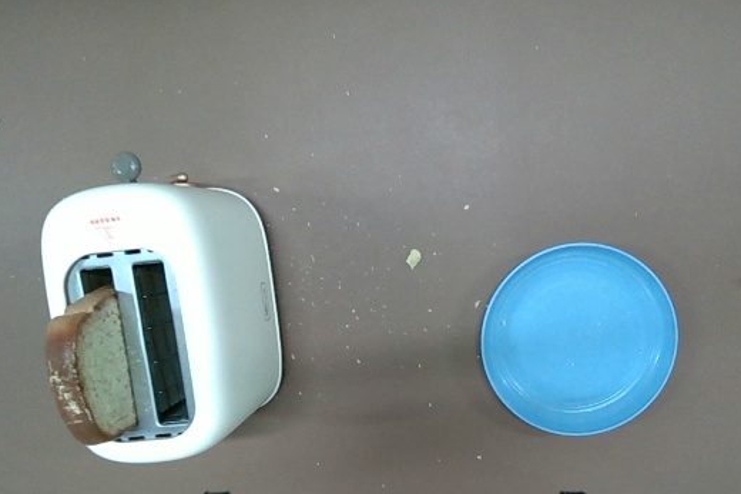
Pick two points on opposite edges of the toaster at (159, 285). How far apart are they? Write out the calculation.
Physical size ≈ 21.5 cm
Opposite edges: (146, 184), (182, 458)
Size in the image = √((182 - 146)² + (458 - 184)²) = 276 px
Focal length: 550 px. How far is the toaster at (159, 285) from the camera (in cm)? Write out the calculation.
Distance = focal length × physical size / size in the image = 550 × 21.5 / 276 = 42.8 cm
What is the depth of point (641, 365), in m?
0.571
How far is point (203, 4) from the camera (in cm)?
54.4
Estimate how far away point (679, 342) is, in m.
0.578
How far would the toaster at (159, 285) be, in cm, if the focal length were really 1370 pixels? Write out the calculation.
Distance = focal length × physical size / size in the image = 1370 × 21.5 / 276 = 106.7 cm
